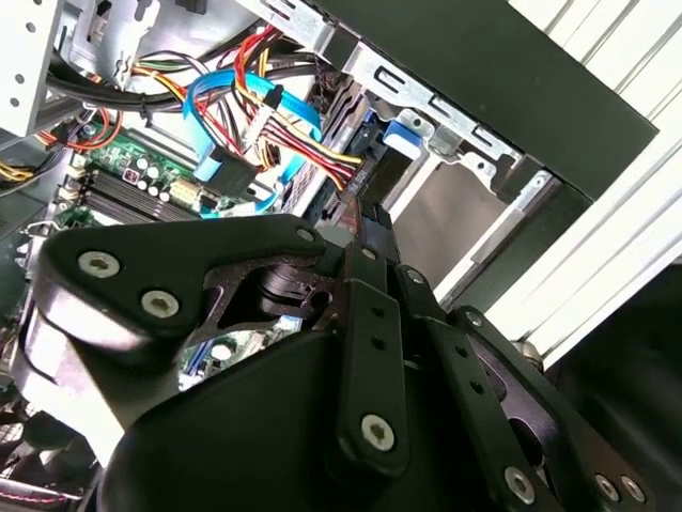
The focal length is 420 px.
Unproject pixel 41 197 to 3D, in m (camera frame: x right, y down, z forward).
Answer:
(-0.255, -0.050, 0.355)

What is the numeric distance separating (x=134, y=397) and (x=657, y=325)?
0.661 meters

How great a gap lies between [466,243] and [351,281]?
0.537 ft

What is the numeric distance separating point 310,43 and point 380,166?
0.062 metres

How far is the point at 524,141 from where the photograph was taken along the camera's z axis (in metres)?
0.172

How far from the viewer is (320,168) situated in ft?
0.628

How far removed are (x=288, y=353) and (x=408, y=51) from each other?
123mm

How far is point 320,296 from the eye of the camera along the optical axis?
0.383 feet

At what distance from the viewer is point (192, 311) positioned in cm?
7.3

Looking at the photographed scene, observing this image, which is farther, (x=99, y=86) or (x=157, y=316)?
(x=99, y=86)

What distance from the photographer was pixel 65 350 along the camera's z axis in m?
0.068

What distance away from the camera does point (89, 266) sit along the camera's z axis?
0.228 feet

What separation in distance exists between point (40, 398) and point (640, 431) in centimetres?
71.6

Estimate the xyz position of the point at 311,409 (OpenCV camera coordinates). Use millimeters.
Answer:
(-5, 26, 72)

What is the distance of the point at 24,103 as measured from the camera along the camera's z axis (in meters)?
0.167

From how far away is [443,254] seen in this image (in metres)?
0.269

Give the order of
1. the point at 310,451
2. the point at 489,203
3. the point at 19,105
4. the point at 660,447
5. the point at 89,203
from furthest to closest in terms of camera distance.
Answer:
the point at 660,447 > the point at 89,203 > the point at 489,203 > the point at 19,105 > the point at 310,451

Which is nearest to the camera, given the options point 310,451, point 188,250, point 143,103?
point 310,451

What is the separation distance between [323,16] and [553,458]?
0.498ft

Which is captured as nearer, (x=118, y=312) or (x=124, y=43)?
(x=118, y=312)

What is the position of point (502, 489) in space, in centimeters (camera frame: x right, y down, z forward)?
(2.5, 3.6, 6.4)

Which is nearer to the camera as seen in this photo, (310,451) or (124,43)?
(310,451)

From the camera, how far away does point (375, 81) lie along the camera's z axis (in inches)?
6.39
